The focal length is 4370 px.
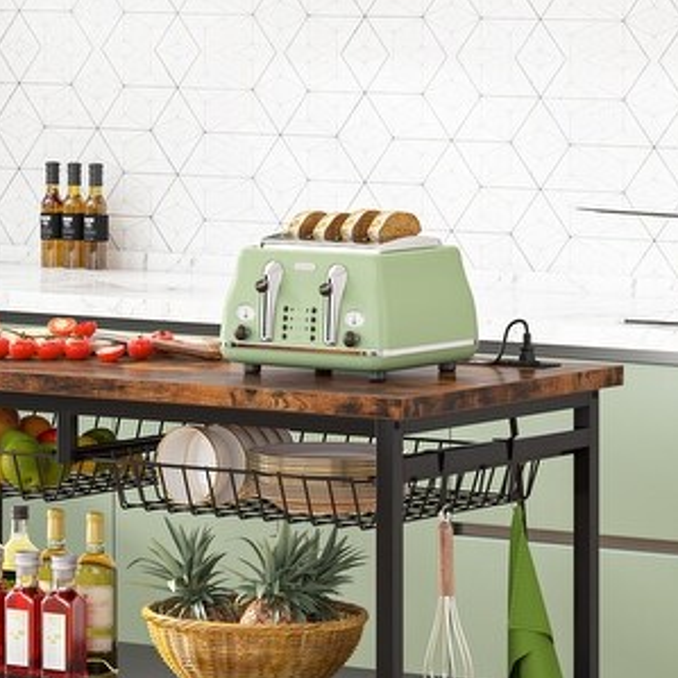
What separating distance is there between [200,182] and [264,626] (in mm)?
3939

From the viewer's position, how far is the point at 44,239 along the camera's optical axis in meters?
10.1

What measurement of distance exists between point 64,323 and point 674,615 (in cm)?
209

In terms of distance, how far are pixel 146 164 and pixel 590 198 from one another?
1265mm

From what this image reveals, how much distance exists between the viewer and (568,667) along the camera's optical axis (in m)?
8.64

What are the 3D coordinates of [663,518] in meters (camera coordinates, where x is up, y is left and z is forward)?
(-0.34, -0.62, 8.30)

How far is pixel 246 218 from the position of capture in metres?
9.90

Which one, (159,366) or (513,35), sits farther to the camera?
(513,35)

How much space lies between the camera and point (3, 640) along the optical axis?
6.55 metres

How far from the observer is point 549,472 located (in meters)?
8.47

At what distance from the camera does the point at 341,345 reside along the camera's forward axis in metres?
6.00

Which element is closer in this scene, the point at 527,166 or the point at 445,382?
the point at 445,382

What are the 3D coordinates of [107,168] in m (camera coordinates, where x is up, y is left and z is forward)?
(0.40, 0.54, 10.16)

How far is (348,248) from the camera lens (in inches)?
239

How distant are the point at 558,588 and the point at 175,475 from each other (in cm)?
236

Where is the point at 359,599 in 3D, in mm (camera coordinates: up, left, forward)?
(-520, -41, 8709)

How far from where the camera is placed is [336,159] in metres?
9.71

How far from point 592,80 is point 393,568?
3547mm

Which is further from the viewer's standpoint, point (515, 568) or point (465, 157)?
point (465, 157)

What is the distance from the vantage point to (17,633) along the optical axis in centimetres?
652

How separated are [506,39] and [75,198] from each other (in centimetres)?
118
